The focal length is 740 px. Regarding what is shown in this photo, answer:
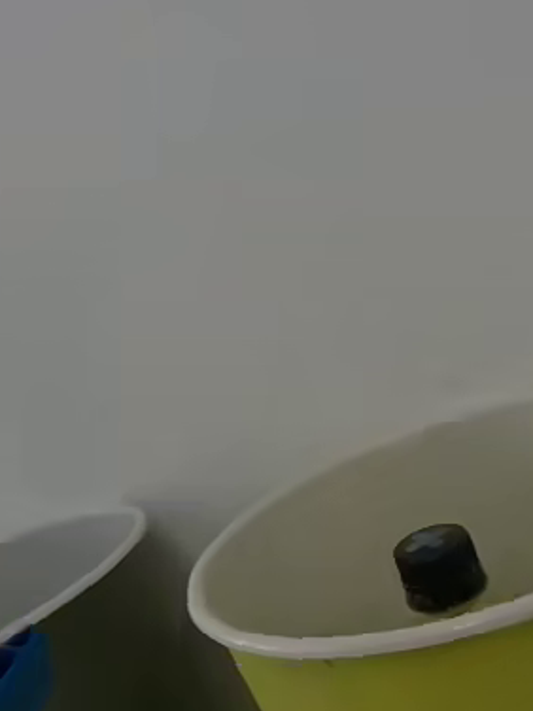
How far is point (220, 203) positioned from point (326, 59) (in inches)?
3.27

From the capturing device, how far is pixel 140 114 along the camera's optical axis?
0.38 metres

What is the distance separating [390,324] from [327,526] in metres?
0.10

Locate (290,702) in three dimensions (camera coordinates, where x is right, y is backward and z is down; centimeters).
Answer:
(0.7, -21.0, 10.2)

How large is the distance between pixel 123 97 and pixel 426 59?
151 millimetres

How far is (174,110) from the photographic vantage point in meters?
0.37

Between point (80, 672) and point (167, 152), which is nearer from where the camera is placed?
point (80, 672)

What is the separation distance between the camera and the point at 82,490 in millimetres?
455

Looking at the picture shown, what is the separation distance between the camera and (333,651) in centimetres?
18.4

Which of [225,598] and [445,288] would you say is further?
[445,288]

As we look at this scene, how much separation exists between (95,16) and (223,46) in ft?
0.23

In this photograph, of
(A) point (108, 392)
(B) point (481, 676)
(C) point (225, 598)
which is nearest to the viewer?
(B) point (481, 676)

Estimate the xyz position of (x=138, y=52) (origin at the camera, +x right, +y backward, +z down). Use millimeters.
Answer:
(-60, -374, -144)

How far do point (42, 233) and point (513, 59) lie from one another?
25.6 centimetres

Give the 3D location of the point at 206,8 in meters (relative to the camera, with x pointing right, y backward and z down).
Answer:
(-0.026, -0.354, -0.157)

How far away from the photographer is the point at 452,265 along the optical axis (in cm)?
33.8

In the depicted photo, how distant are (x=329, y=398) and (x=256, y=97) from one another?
0.15 metres

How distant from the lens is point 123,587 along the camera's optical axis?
351mm

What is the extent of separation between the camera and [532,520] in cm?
33.5

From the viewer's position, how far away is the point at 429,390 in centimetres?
35.7

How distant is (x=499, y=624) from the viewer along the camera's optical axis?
0.17m

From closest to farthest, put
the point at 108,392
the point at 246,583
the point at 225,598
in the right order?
the point at 225,598 < the point at 246,583 < the point at 108,392

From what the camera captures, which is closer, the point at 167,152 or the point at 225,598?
the point at 225,598
